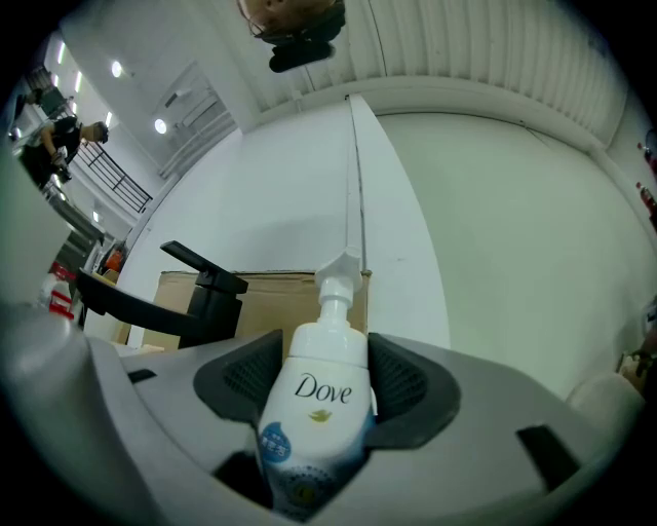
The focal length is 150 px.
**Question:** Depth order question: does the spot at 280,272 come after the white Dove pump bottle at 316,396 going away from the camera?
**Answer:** Yes

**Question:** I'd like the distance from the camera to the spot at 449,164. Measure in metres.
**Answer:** About 0.532 metres

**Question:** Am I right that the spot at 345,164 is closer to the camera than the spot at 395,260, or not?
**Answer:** No

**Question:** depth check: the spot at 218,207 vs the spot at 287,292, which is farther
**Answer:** The spot at 218,207

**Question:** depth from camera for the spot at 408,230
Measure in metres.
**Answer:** About 0.200 metres

